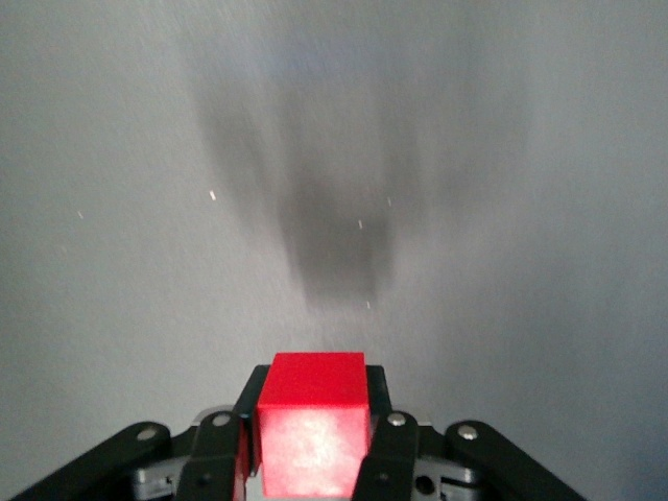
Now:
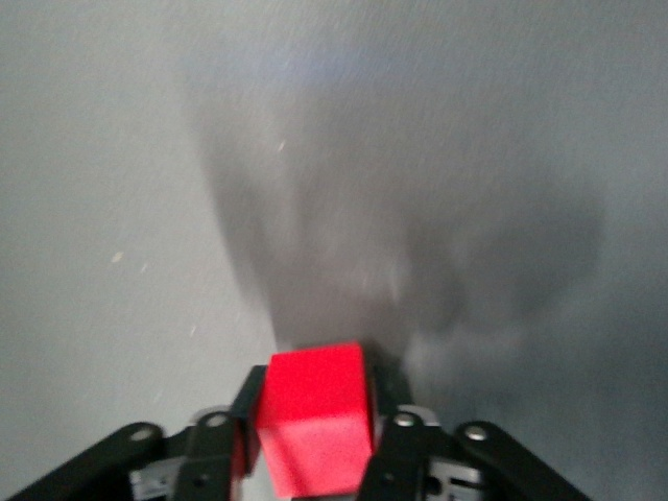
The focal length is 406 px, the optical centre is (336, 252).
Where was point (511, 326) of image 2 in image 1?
hidden
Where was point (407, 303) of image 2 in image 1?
hidden
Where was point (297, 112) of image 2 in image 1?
hidden
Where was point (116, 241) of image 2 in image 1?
hidden
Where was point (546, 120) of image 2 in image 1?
[479, 378]
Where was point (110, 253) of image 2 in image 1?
hidden
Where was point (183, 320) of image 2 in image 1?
hidden
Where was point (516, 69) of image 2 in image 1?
[463, 354]
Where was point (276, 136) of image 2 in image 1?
hidden
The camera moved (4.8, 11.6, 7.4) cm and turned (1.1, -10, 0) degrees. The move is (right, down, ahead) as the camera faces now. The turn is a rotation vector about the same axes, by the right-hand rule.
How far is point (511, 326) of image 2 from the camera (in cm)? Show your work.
In image 1: hidden, so can't triangulate
Depth ≈ 15.2 cm
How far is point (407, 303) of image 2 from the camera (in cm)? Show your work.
In image 1: hidden, so can't triangulate
Depth ≈ 15.6 cm
